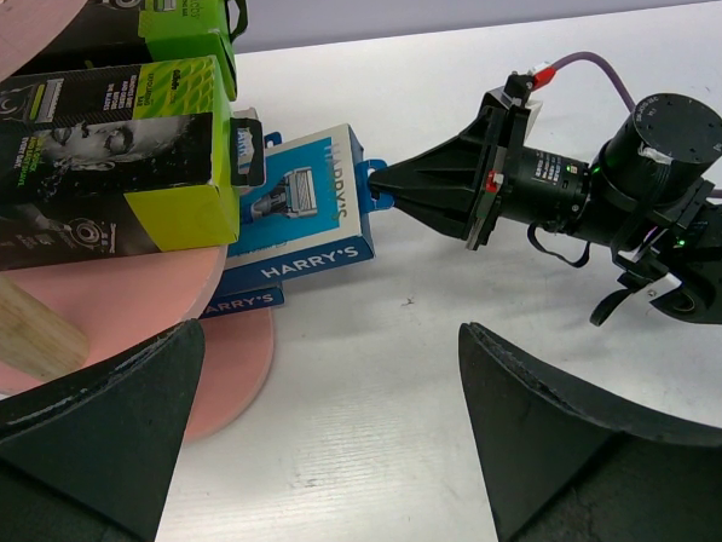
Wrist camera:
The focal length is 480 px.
From where the picture was taken, point x=232, y=32 is about 32.7 cm away.
Of point x=333, y=169 and point x=718, y=346, the lower depth value goes to point x=333, y=169.
In the real scene, point x=232, y=32 and point x=298, y=80 are separated by 31.6 cm, point to point.
Straight-line distance, point x=605, y=395 to point x=718, y=346: 46.1 cm.
Point x=144, y=59 has a depth from the camera of 28.9 cm.
Going straight from point x=333, y=169 to point x=365, y=167 covers 2.7 cm.
From the viewpoint of this photo, point x=365, y=167 is 37.5 cm away.
The camera sees point x=298, y=80 at a depth of 63.1 cm.
